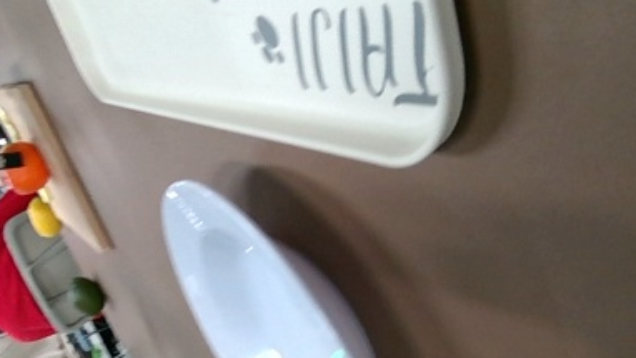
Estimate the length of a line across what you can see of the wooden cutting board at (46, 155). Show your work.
Physical size ≈ 25.4 cm
Edges: (7, 85), (100, 252)
Apparent size = √((100 - 7)² + (252 - 85)²) = 191 px
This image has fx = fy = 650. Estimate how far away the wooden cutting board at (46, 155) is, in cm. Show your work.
Distance from the camera = focal length · physical size / apparent size = 650 · 25.4 / 191 = 86.4 cm
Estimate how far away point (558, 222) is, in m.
0.18
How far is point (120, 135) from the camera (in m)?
0.54
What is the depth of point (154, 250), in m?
0.66
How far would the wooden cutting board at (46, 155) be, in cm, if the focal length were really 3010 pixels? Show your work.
Distance from the camera = focal length · physical size / apparent size = 3010 · 25.4 / 191 = 400.3 cm
